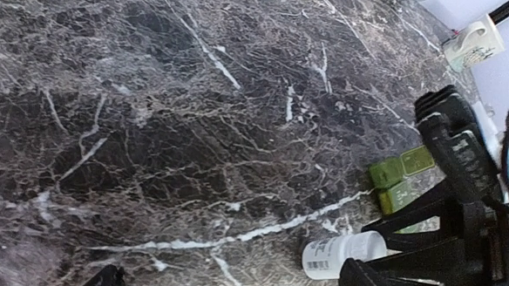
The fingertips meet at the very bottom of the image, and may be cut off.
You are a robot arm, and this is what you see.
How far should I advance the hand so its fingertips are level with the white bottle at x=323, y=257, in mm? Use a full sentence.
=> The gripper's remaining advance to be level with the white bottle at x=323, y=257 is 74 millimeters.
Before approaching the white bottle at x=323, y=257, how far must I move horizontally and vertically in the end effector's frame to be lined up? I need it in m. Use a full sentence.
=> The in-plane displacement from the gripper axis to the white bottle at x=323, y=257 amounts to 0.066 meters right and 0.079 meters down.
